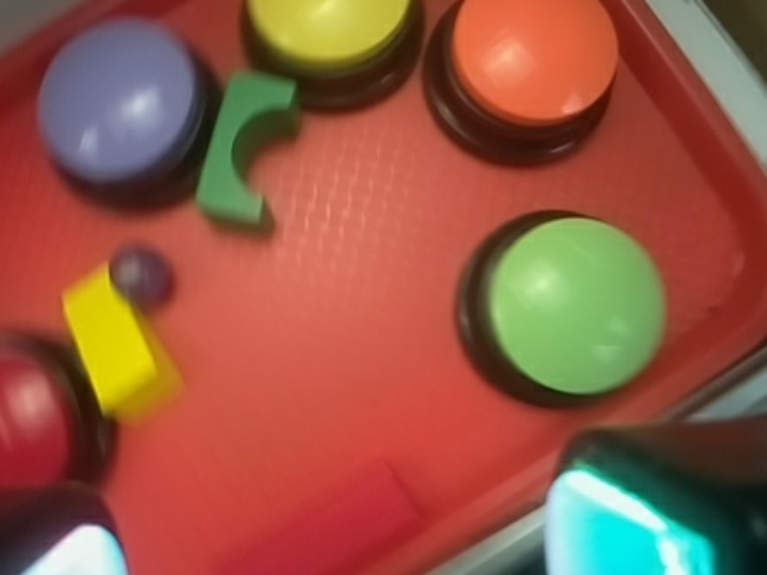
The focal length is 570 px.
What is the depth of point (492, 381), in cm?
24.9
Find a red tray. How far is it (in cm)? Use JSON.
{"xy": [311, 336], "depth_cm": 25.7}
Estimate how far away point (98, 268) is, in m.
0.262
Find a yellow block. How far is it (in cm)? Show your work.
Pixel: (134, 374)
Edge pixels: (74, 286), (152, 410)
Size in the image = sqrt((152 - 74)**2 + (410 - 286)**2) = 146 px
Real size ~ 6.6 cm
Depth = focal length * real size / size in the image = 570 * 6.6 / 146 = 25.8 cm
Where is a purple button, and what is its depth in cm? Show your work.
Pixel: (122, 89)
Edge pixels: (122, 19), (122, 183)
Size in the image = 183 - 19 = 164 px
Real size ~ 7.3 cm
Depth = focal length * real size / size in the image = 570 * 7.3 / 164 = 25.4 cm
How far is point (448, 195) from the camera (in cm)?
26.2
